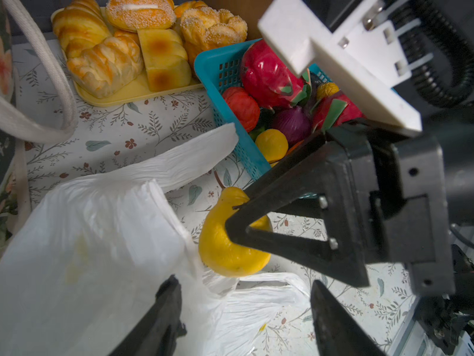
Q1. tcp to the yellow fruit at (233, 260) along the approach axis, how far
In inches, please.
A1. About 1.4 inches

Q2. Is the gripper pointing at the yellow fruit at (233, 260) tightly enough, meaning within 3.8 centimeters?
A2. Yes

